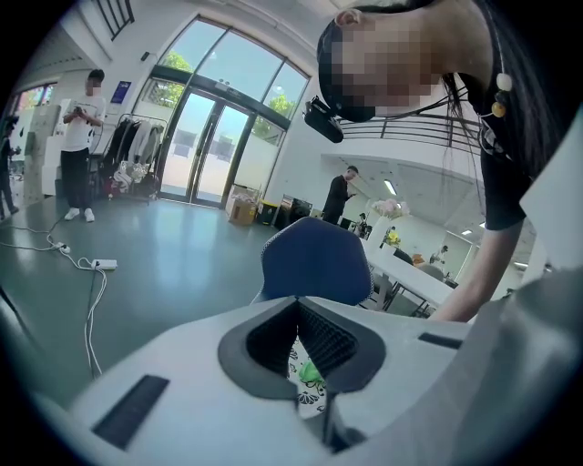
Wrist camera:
Input: What's the distance to the backrest at (313, 258) from the camera position, in m?
Output: 0.51 meters
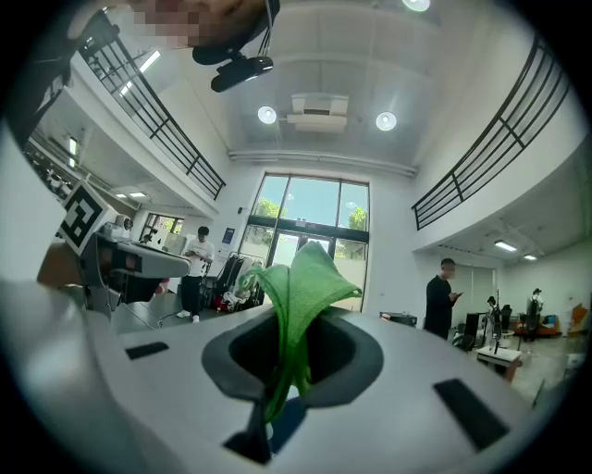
Input: What's the distance to the point at (389, 147) from the camera position, in m?
Output: 3.41 meters
